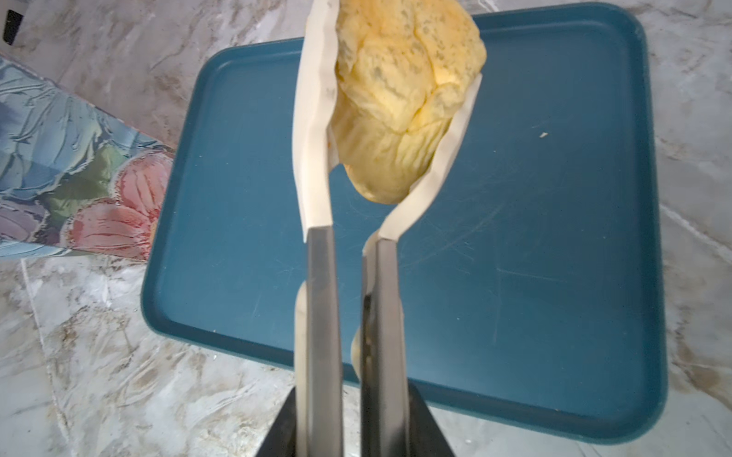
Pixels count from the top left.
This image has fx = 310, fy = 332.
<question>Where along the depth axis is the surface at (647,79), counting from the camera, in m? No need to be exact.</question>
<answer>About 0.21 m.</answer>
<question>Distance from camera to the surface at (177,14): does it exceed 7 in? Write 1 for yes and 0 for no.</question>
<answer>1</answer>
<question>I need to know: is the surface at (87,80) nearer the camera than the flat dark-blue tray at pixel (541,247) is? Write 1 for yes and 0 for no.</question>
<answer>0</answer>
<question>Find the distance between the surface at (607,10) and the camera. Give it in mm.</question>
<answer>About 224 mm.</answer>
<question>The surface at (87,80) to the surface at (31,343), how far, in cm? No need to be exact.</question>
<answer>About 31 cm.</answer>
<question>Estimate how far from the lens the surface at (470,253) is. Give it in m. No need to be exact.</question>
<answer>About 0.22 m.</answer>
